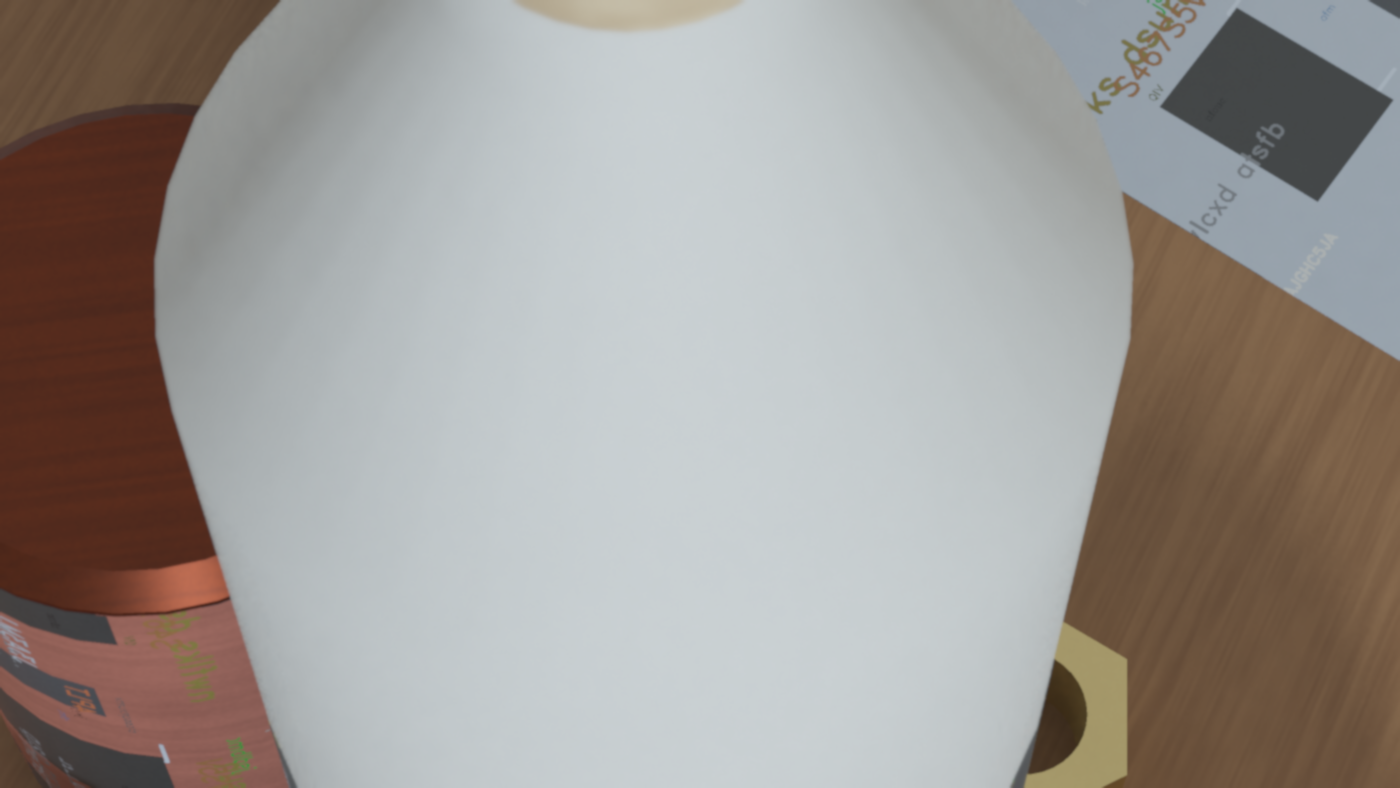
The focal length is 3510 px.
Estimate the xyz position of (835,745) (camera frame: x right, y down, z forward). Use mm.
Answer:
(12, 31, 312)

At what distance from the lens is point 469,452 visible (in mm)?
284

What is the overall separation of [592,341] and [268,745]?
0.733 ft

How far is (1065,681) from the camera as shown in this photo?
53.4 centimetres

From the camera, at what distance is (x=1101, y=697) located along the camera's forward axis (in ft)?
1.732

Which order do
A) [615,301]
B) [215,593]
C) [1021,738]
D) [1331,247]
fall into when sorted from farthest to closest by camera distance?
[1331,247]
[215,593]
[1021,738]
[615,301]

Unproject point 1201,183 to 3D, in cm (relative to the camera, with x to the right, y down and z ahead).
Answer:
(8.4, -3.5, 58.6)

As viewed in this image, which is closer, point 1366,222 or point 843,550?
point 843,550

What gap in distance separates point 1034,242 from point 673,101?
0.047 metres

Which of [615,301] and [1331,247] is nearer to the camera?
[615,301]

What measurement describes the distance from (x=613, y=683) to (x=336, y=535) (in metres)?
0.026

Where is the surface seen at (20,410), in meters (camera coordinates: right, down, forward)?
(-0.086, 0.002, 0.446)

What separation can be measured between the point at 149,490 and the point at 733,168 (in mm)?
191

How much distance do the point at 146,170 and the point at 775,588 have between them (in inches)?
7.63

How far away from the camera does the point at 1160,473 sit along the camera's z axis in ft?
1.847

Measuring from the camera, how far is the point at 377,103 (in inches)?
10.83

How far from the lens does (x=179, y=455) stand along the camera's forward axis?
44.3cm

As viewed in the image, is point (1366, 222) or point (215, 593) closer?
point (215, 593)

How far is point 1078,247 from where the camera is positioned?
30.4 centimetres

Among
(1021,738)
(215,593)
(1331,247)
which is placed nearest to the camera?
(1021,738)

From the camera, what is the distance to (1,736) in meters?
0.544

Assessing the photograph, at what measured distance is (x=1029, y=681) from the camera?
346 mm

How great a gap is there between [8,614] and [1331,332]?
0.232 m
